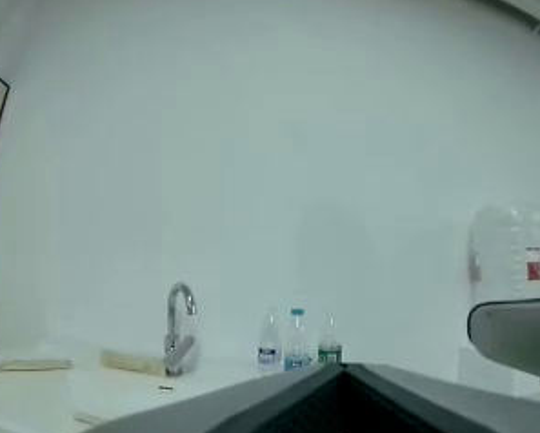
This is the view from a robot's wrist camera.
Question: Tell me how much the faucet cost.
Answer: can't tell from the photo

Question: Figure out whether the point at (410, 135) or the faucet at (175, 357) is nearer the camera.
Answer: the faucet at (175, 357)

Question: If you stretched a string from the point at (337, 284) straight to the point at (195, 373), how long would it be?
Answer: approximately 50.9 centimetres

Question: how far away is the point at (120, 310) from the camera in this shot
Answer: approximately 84.5 centimetres

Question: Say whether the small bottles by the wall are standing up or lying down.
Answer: standing up

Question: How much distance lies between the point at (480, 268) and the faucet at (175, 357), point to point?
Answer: approximately 97.5 centimetres

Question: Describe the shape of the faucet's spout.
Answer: It is a tall, curved arch that bends over at the top like a hook.

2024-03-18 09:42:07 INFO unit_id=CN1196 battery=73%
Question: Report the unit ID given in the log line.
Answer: CN1196

